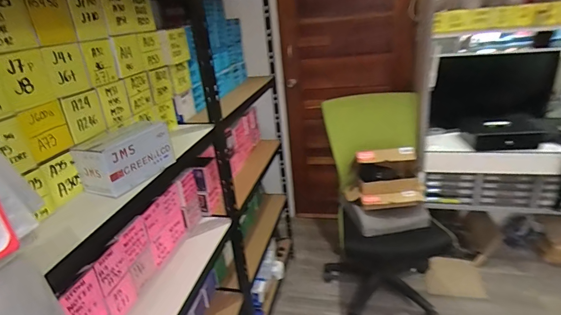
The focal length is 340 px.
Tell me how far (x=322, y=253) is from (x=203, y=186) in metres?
1.21

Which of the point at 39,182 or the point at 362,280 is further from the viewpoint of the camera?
the point at 362,280

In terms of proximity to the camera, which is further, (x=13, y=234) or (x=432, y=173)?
(x=432, y=173)

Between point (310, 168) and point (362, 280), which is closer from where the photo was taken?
point (362, 280)

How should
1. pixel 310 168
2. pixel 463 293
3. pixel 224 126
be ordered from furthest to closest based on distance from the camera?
pixel 310 168
pixel 463 293
pixel 224 126

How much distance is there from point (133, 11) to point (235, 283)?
1.04 meters

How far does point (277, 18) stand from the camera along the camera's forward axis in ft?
7.02

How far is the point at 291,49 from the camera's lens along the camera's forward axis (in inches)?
78.46

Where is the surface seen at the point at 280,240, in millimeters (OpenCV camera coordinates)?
(0, 486, 2004)

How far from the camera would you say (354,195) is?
1.64m

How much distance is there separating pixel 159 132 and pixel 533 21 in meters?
1.59

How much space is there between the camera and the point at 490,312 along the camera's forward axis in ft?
5.36

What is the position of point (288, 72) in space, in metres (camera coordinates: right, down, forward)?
(0.049, -0.521, 2.078)

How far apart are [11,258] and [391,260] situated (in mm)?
1564

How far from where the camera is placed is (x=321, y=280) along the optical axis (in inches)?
76.06

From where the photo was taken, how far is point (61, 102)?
0.63 metres

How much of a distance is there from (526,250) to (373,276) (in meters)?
0.90

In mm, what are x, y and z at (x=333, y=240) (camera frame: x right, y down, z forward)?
(336, 528, 2178)

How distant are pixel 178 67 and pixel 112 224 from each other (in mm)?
551

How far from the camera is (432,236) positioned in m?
1.57

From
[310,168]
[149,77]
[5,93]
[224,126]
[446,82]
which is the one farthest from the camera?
[310,168]

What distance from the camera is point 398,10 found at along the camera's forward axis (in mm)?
1823

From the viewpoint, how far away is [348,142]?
1.83m
